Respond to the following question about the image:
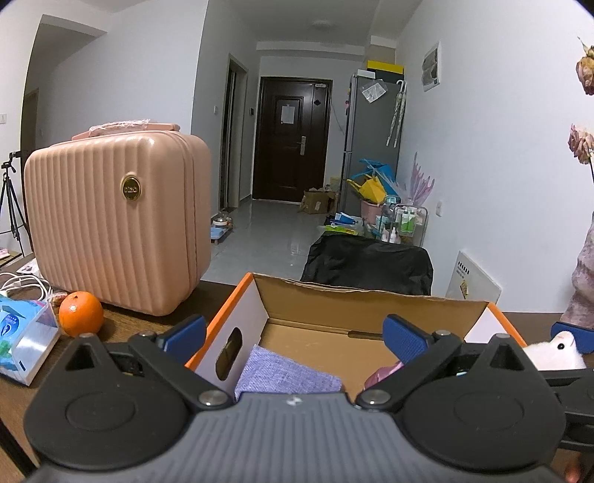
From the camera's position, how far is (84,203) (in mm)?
270

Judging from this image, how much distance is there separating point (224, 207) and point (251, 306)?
3480mm

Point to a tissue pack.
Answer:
(22, 336)

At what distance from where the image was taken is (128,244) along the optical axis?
28.4 cm

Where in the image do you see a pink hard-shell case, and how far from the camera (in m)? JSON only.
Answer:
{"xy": [115, 219], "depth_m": 0.275}

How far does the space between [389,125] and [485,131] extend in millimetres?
1656

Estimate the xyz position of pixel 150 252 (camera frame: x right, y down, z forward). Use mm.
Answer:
(-165, 4, 286)

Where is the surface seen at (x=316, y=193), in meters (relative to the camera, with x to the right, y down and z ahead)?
(0.303, -0.820, 4.036)

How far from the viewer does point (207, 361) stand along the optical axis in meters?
0.207

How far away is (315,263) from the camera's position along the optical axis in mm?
1079

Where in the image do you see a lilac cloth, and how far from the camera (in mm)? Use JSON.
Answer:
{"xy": [282, 373], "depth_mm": 225}

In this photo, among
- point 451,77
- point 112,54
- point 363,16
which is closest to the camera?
point 451,77

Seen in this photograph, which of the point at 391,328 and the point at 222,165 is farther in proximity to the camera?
the point at 222,165

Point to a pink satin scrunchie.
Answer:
(379, 375)

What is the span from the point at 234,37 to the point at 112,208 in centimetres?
356.4

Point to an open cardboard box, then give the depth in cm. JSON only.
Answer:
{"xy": [356, 301], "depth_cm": 33.3}

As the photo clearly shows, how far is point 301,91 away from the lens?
4.016 m

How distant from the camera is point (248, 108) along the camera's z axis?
3812 mm

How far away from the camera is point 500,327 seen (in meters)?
0.265

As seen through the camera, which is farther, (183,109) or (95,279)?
(183,109)

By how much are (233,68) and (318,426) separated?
390.1 cm

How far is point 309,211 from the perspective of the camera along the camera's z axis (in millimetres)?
4050
